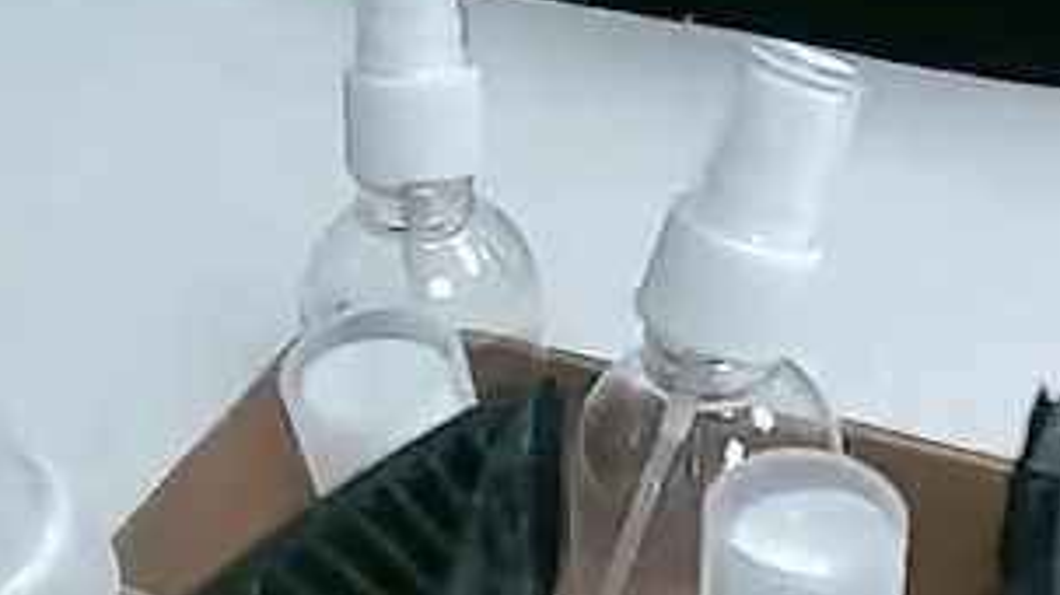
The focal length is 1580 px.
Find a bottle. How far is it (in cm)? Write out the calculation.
Location: (715, 393)
Endpoints: (624, 357), (829, 446)
Apparent span = sqrt((829 - 624)**2 + (446 - 357)**2) = 223 px
Actual span ~ 3.4 cm
Distance = focal length * actual span / apparent span = 1580 * 3.4 / 223 = 24.1 cm
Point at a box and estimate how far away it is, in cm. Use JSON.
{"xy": [239, 481], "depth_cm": 29.7}
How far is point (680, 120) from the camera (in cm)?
48.5
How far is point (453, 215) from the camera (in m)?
0.261
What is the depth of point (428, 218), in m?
0.258
